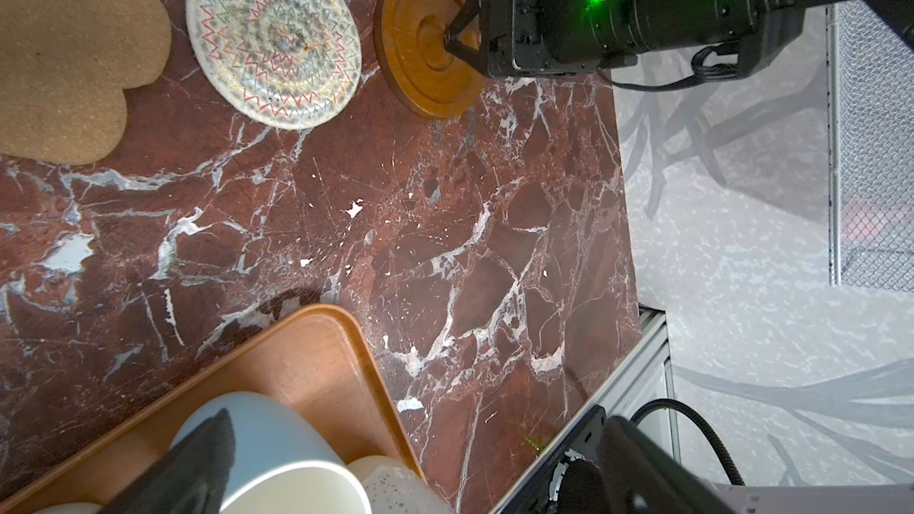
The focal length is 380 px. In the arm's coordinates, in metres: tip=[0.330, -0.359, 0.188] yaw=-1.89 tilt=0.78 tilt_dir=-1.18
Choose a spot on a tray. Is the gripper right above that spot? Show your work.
Tray: pixel (306, 362)
Spot straight below the gripper: (239, 313)
Error right in the image ~ 0.040 m
Error up in the image ~ -0.036 m
Image right, in the arm's axes = (cos(yaw), sin(yaw)) = (cos(-1.89), sin(-1.89)) = (-0.314, -0.949)
Image up, in the arm's axes = (-sin(yaw), cos(yaw)) = (0.949, -0.314)
Move = error right * image right + error up * image up = 0.040 * (-0.314, -0.949) + (-0.036) * (0.949, -0.314) = (-0.047, -0.027) m
New position = tip + move = (0.330, -0.359) + (-0.047, -0.027) = (0.283, -0.386) m
Distance to move = sqrt((-0.047)**2 + (-0.027)**2) = 0.054 m
Lined up (within 0.02 m)? 0.054 >= 0.02, so no
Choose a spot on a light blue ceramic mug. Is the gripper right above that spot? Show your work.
Light blue ceramic mug: pixel (294, 506)
Spot straight below the gripper: (239, 313)
Error right in the image ~ 0.016 m
Error up in the image ~ -0.089 m
Image right, in the arm's axes = (cos(yaw), sin(yaw)) = (cos(-1.89), sin(-1.89)) = (-0.314, -0.949)
Image up, in the arm's axes = (-sin(yaw), cos(yaw)) = (0.949, -0.314)
Move = error right * image right + error up * image up = 0.016 * (-0.314, -0.949) + (-0.089) * (0.949, -0.314) = (-0.089, 0.013) m
New position = tip + move = (0.330, -0.359) + (-0.089, 0.013) = (0.241, -0.346) m
Distance to move = sqrt((-0.089)**2 + 0.013**2) = 0.090 m
Lined up (within 0.02 m)? 0.090 >= 0.02, so no
